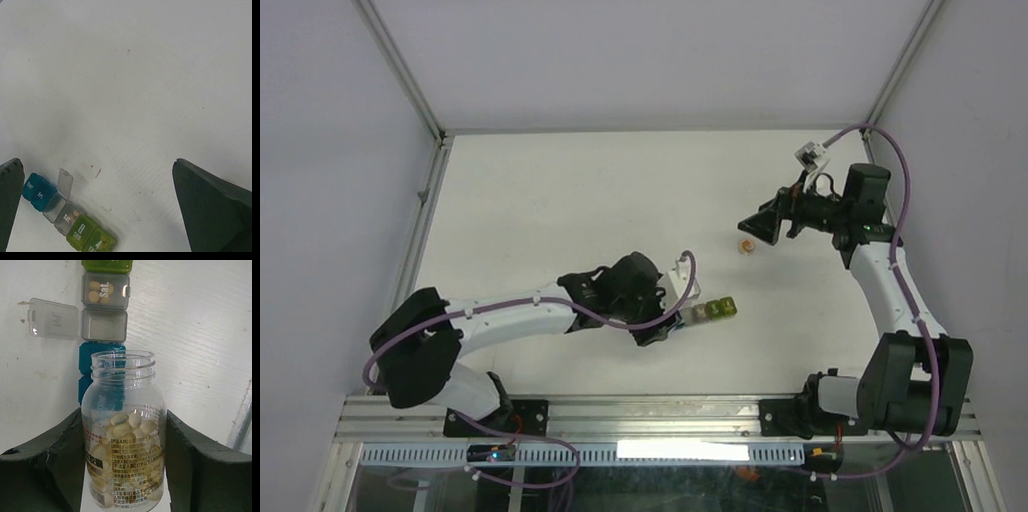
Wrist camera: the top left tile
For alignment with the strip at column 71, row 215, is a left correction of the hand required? Yes
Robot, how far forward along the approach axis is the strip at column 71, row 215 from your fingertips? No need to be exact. Along the gripper's pointing direction, the strip at column 71, row 215 lies ahead of the fingertips by 5 cm.
